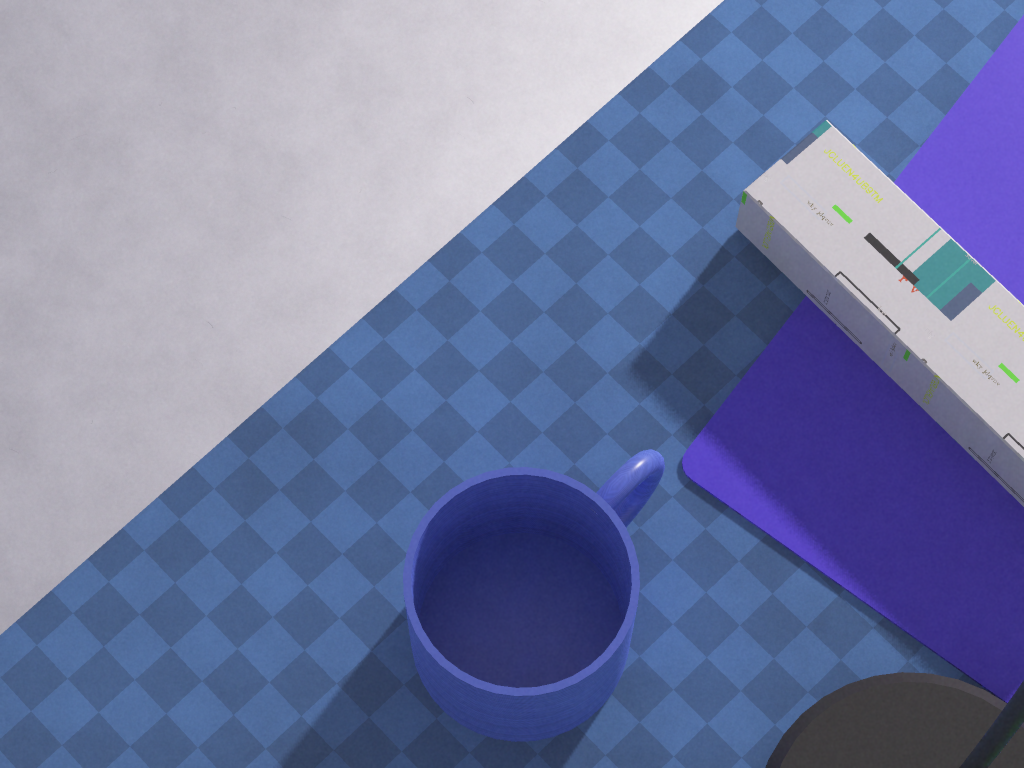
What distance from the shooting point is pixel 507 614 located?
0.98m

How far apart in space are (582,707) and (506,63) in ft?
3.92

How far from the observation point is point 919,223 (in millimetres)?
996

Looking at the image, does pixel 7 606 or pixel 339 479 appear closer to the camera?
pixel 339 479

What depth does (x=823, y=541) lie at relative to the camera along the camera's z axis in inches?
38.92

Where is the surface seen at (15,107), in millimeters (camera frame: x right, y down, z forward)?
(-415, -231, 2050)

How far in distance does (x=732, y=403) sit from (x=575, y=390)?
0.213ft

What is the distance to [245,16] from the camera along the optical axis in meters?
2.08

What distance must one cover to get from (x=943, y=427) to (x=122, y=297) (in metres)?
1.11

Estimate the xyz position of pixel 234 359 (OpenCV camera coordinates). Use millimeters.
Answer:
(-223, -20, 1972)

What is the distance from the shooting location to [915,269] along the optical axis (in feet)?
3.25

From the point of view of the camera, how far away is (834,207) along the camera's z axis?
3.275 feet

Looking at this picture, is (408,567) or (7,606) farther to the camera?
(7,606)

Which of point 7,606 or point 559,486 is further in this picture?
point 7,606

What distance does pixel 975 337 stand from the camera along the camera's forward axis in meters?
0.98

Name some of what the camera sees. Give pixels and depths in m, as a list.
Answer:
- mug (526, 596): 0.978 m

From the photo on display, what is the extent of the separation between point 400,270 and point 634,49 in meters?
0.28

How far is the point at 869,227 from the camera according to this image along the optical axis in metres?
0.99
